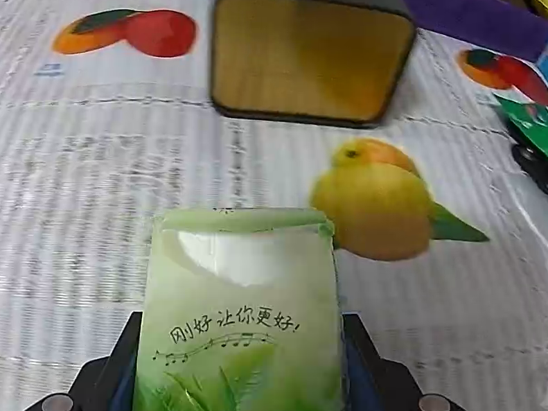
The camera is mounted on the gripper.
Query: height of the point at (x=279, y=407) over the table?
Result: 3 centimeters
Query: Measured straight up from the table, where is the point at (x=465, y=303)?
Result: 0 centimeters
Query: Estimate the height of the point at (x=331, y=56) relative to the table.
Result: 4 centimeters
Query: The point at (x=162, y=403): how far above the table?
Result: 3 centimeters
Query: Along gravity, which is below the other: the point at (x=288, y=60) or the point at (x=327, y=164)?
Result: the point at (x=327, y=164)
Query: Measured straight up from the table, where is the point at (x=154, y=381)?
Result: 3 centimeters
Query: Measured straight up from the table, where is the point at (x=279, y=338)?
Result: 3 centimeters
